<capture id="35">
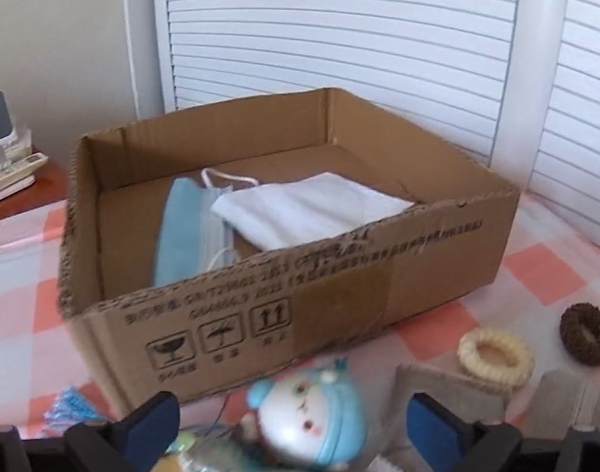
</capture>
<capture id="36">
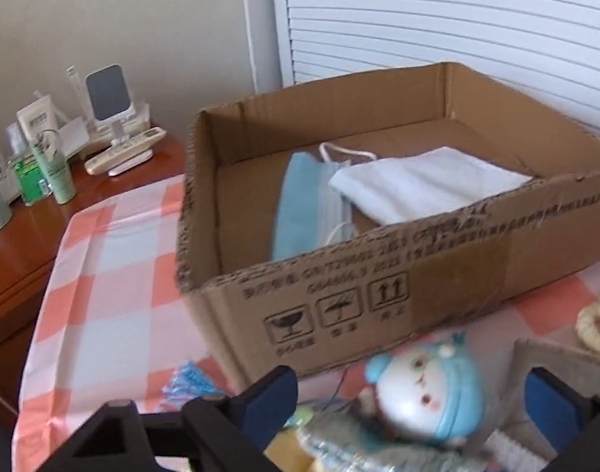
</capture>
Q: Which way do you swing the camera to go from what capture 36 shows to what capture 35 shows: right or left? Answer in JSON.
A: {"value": "right"}
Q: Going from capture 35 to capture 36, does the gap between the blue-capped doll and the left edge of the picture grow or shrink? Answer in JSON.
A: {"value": "grow"}
